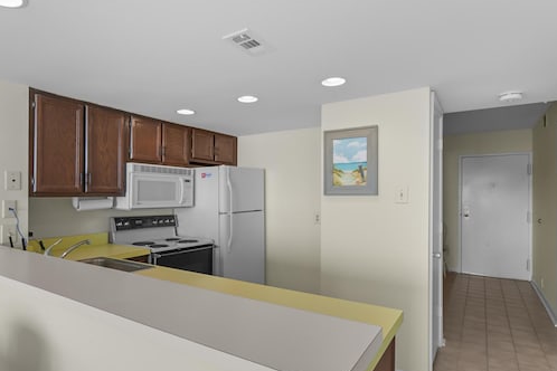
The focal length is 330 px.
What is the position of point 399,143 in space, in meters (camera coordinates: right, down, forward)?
(0.87, -0.30, 2.47)

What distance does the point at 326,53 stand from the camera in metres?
1.79

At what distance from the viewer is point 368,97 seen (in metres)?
2.58

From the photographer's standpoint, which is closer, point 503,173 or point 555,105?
point 555,105

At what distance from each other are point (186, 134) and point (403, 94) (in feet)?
7.10

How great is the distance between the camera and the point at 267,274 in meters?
4.08

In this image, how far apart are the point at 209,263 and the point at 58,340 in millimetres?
2178

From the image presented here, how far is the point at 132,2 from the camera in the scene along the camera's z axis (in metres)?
1.28

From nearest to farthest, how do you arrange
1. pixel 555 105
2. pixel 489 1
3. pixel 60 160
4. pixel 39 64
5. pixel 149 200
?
pixel 489 1, pixel 39 64, pixel 60 160, pixel 149 200, pixel 555 105

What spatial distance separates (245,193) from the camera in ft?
12.4

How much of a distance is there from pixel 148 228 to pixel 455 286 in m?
4.25

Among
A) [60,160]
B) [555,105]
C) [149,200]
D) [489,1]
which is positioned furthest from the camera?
[555,105]

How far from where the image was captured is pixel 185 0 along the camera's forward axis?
1.27 m

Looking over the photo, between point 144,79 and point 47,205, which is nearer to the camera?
point 144,79

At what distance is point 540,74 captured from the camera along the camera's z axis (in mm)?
2143

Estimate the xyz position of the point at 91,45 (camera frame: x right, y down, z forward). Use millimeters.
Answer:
(-934, -697, 1636)

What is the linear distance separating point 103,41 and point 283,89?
1187 mm

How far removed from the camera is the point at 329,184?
2.72 metres

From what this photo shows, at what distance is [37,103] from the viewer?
89.8 inches

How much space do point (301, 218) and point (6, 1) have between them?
10.3 ft

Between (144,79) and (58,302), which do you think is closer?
(58,302)

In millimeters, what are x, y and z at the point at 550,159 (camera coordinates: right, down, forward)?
(3069, -290, 3979)

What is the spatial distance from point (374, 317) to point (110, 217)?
2.80 metres
